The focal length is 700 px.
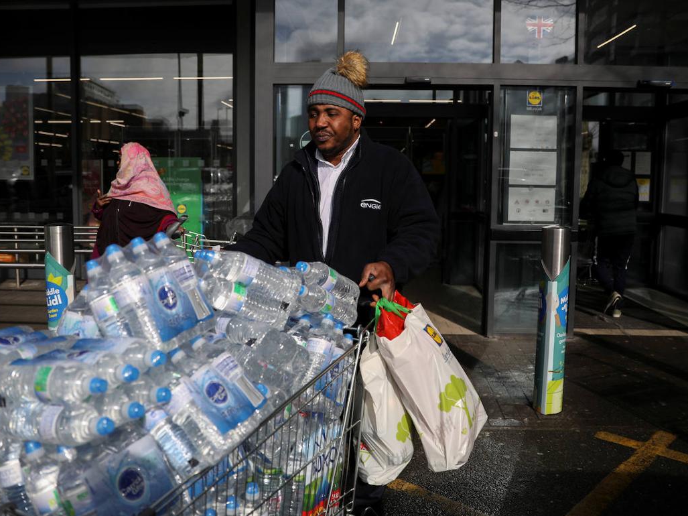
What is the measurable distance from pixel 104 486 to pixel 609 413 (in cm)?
459

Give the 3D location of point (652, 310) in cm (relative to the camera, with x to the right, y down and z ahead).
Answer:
(403, 69, 924)

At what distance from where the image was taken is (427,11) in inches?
306

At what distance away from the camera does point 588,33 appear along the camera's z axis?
7737 mm

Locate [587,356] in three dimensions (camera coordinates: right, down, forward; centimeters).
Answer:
(244, 99, 709)

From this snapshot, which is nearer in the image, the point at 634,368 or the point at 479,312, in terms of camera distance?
the point at 634,368

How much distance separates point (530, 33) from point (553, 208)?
193 centimetres

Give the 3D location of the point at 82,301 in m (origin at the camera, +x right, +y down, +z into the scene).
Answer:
(-0.91, 0.15, 2.40)

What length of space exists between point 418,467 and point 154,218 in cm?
286

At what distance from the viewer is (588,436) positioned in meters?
5.05

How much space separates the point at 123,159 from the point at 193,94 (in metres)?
4.74

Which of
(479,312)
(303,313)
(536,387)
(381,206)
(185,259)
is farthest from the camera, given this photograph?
(479,312)

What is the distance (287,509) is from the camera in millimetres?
2358

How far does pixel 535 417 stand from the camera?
17.7 feet

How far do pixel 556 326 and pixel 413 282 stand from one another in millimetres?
5990

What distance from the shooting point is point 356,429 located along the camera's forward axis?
2.90m

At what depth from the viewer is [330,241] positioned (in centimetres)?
336

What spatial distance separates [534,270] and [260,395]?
6163mm

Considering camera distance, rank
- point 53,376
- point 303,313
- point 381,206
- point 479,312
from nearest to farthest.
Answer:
point 53,376 → point 303,313 → point 381,206 → point 479,312

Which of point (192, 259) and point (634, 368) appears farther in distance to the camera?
point (634, 368)

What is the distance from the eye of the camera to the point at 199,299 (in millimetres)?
2289

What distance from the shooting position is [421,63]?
7.54 metres

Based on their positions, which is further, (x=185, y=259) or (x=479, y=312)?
(x=479, y=312)
